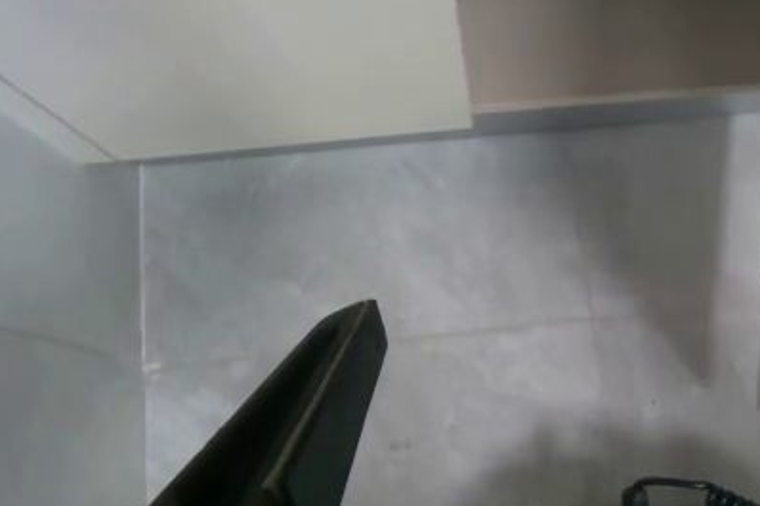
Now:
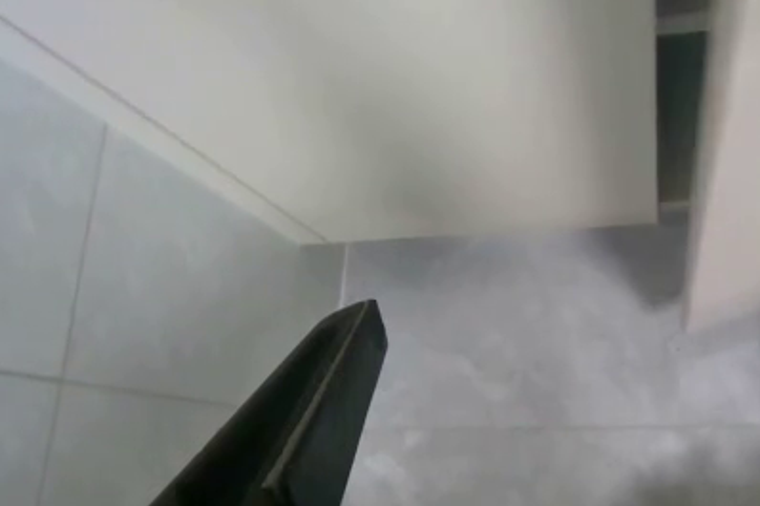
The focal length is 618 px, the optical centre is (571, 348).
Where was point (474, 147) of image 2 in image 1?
[274, 29]
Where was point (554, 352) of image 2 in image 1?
[384, 267]
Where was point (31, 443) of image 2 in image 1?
out of view
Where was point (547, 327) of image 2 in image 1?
[374, 243]
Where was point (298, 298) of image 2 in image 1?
[87, 221]
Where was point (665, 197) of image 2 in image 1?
[474, 102]
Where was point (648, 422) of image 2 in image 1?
[483, 326]
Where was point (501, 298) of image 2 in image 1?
[323, 218]
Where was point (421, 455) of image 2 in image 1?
[251, 384]
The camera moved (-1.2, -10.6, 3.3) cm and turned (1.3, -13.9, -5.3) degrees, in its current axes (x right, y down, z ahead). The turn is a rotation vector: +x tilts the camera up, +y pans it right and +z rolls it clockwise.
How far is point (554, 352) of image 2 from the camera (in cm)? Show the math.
Same point in image 1: (384, 267)
Lens distortion: small
Without the rotation = (384, 267) rotated by (-1.3, 13.9, 5.3) degrees = (547, 275)
Shift in y = 275 - 352 = -77 px
Pixels from centre = 275 - 348 = -73 px
Depth = (focal length * move down - pixels from centre * move ahead) / shift = (618 * (-10.6) - (-73) * 3.3) / (-77) = (-6550.8 - (-240.9)) / (-77) = -6309.9 / (-77) = 81.9 cm
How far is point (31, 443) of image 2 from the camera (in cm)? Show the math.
Same point in image 1: out of view, so can't triangulate
Depth by eye: about 43.8 cm
